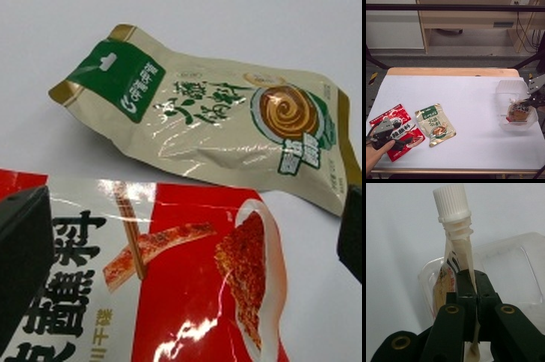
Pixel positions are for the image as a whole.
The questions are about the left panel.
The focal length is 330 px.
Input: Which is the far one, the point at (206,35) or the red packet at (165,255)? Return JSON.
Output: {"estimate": "point at (206,35)"}
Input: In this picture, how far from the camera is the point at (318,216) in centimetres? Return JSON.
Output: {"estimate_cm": 18.1}
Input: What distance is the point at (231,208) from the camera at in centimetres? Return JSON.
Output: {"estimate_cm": 16.0}
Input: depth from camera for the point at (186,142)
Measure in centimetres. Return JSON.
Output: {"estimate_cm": 19.1}
